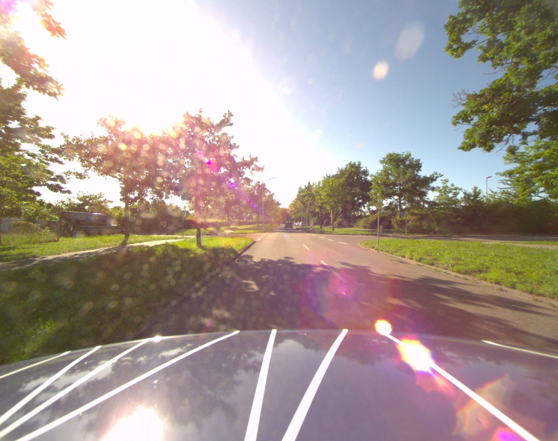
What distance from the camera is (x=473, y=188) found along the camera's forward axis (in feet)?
92.5

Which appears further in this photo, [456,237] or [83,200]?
[83,200]

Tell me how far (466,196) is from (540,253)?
78.0 ft

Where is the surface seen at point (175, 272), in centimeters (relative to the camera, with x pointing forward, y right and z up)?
(662, -332, -166)

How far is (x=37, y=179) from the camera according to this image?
12891 mm

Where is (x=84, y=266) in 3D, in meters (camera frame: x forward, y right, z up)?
(6.77, -6.46, -1.52)

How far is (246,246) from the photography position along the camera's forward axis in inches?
519

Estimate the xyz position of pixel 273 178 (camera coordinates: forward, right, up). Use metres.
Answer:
(34.53, -0.94, 6.76)

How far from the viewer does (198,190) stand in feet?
35.3

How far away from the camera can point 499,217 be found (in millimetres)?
27013

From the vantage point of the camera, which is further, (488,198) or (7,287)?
(488,198)

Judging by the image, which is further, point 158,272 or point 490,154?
point 490,154

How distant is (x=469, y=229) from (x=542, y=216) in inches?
283

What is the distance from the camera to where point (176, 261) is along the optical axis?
8.16 meters

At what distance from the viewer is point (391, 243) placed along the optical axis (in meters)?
15.1

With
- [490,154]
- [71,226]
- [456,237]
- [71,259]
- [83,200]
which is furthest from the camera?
[83,200]

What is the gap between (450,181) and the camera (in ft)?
97.2

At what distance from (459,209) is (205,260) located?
35.5 m

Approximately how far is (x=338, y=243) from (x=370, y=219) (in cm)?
2397

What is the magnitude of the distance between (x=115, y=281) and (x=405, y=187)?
28.8 m

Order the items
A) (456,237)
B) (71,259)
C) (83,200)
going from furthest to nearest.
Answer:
(83,200), (456,237), (71,259)

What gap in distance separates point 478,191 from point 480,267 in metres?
28.2

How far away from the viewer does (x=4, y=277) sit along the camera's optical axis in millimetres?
5391
